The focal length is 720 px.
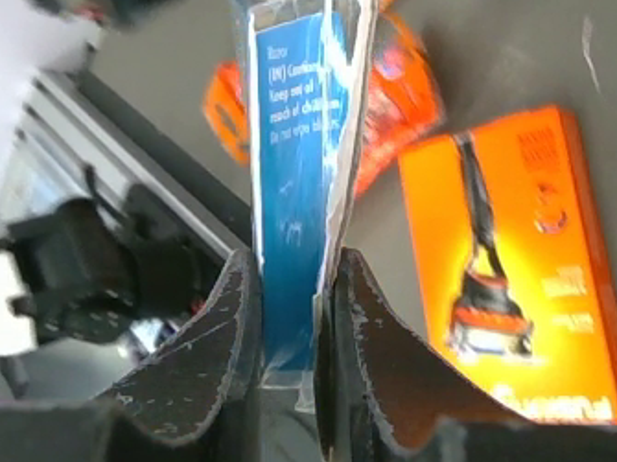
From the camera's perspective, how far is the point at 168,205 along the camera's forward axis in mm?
600

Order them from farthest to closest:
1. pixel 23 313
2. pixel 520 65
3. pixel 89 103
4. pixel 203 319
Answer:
pixel 89 103, pixel 23 313, pixel 520 65, pixel 203 319

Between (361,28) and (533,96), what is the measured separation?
0.31 m

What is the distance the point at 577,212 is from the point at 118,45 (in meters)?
0.45

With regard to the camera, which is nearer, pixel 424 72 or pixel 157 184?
pixel 424 72

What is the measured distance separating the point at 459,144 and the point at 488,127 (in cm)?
2.0

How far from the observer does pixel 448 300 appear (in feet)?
1.34

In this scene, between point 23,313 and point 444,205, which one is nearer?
point 444,205

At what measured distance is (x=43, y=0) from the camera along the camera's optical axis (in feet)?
0.77

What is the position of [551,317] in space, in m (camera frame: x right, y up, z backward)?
(0.124, -0.044, -0.369)

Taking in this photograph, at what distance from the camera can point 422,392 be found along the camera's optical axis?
80mm

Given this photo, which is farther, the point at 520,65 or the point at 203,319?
the point at 520,65

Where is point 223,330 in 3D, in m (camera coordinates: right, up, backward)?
(-0.012, -0.013, -0.100)

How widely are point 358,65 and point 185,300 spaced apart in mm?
464

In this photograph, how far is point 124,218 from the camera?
62.0 centimetres

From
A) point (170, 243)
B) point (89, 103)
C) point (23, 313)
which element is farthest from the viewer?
point (89, 103)

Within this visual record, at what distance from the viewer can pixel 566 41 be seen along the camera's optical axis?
37.8 centimetres

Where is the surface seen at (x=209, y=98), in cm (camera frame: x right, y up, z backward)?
(-7.1, 9.6, -51.4)

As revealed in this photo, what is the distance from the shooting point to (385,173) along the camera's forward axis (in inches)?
18.06

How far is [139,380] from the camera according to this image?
86 millimetres

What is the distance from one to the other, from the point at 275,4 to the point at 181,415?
0.204 ft

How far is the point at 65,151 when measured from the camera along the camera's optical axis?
702 mm

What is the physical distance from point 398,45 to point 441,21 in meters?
0.04
